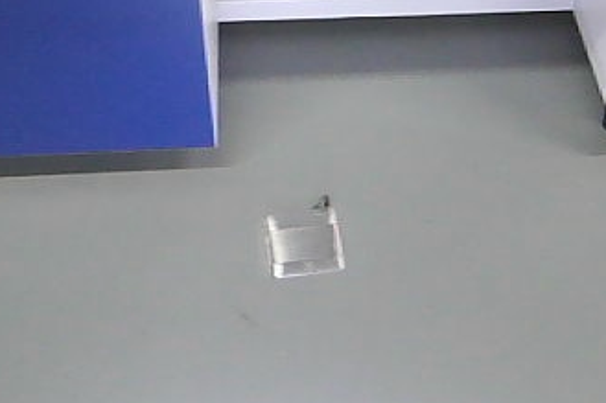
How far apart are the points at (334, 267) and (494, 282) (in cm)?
25.5
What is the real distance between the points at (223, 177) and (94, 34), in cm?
40.5
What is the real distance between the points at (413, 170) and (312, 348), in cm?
37.6
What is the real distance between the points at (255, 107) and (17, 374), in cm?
61.4
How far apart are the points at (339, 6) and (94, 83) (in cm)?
57.2
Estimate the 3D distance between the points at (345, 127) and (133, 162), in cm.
38.0
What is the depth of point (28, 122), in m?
1.425
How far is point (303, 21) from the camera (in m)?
1.765
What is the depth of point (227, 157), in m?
1.589
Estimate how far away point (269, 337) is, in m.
1.375
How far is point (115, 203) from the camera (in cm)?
153.7
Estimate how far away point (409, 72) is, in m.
1.723
